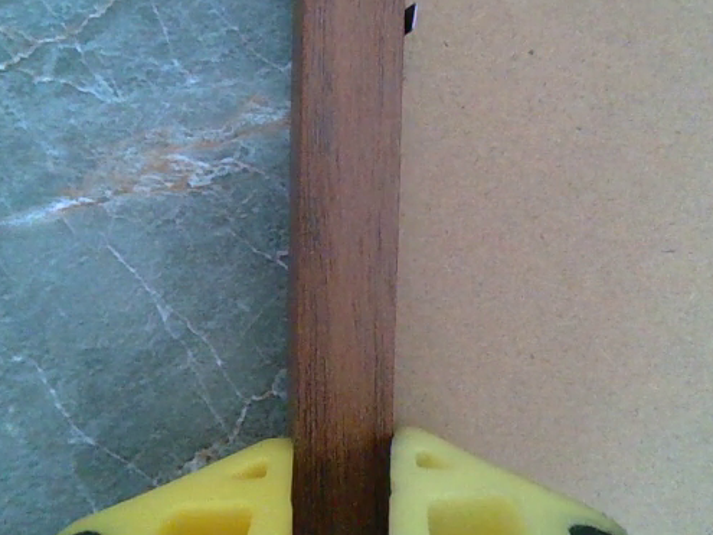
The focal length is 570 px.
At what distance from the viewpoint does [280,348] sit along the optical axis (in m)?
0.098

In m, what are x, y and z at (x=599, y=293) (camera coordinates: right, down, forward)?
(0.046, 0.005, 0.109)

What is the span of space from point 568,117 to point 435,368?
5.2 centimetres

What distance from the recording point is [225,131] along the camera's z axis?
0.092 meters

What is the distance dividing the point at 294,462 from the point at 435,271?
0.041 metres

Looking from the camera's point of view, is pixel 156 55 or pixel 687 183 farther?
pixel 687 183

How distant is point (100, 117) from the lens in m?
0.088

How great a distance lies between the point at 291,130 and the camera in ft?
0.281

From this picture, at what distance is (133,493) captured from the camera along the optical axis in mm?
95

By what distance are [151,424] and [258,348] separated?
0.86 inches

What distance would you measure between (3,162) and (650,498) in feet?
0.439

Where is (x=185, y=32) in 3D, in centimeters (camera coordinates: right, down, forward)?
(-2.8, -3.8, 8.9)

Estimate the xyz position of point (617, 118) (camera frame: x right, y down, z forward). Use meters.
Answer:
(0.049, -0.028, 0.106)

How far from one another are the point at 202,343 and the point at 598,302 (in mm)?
74

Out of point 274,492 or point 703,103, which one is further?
point 703,103

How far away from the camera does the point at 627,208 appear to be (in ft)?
0.356

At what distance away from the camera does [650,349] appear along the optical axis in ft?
0.369

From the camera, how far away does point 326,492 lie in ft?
0.285

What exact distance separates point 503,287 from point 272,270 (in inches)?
1.65

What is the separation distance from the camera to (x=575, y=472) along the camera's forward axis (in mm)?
112

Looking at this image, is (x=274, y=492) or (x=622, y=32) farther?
(x=622, y=32)
